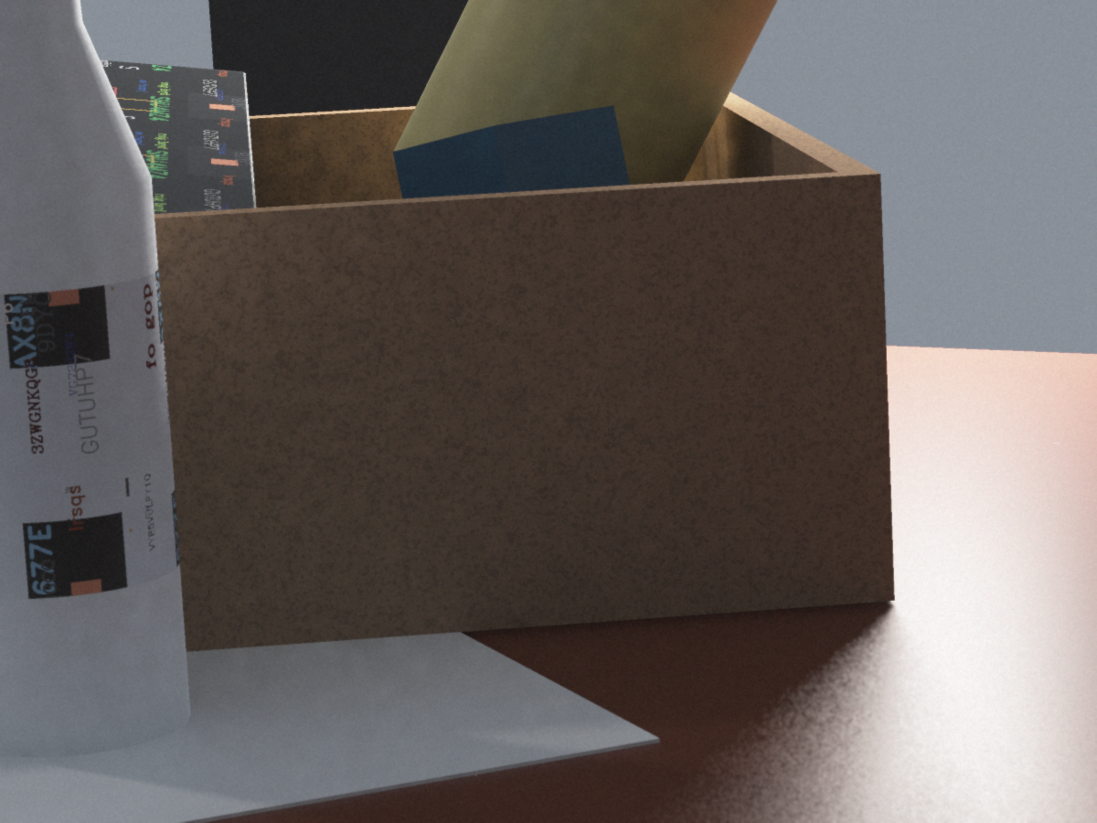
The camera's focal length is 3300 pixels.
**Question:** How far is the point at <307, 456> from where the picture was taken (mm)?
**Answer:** Roughly 901 millimetres from the viewpoint.

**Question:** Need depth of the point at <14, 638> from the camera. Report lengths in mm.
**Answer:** Roughly 806 millimetres.

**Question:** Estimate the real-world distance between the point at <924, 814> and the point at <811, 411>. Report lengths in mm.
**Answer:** Looks like 201 millimetres.

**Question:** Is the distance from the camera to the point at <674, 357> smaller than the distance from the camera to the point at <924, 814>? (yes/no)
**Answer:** no

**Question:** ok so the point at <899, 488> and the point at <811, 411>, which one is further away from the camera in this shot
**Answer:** Probably the point at <899, 488>.

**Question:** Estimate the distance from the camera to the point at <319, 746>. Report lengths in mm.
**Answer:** Approximately 808 millimetres.

